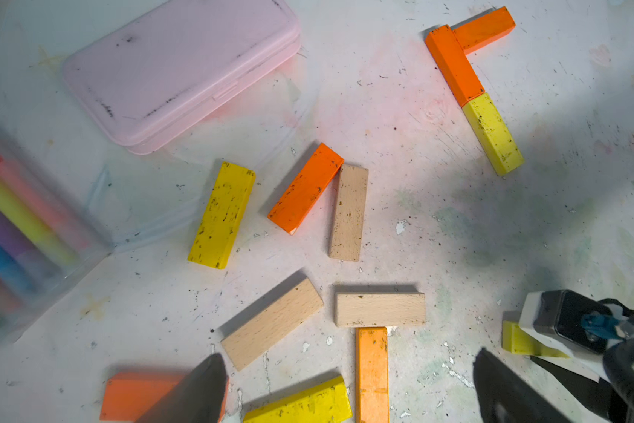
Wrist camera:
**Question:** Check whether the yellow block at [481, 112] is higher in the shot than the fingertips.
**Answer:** Yes.

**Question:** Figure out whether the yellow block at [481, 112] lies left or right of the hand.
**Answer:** Right.

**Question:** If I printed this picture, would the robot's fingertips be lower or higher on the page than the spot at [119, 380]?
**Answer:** Higher.

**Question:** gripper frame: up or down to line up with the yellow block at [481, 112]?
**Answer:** Up.

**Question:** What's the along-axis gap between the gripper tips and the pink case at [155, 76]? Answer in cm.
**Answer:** 18cm.

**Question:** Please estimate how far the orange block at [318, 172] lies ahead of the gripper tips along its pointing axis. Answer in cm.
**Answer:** 18cm.

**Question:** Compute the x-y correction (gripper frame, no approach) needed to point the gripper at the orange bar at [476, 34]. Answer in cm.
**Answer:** 15cm to the right, 13cm up.

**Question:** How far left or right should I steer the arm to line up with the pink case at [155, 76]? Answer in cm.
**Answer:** 17cm to the left.

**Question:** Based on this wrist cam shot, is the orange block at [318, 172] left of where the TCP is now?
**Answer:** Yes.

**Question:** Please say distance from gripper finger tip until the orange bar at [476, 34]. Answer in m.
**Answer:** 0.36m.

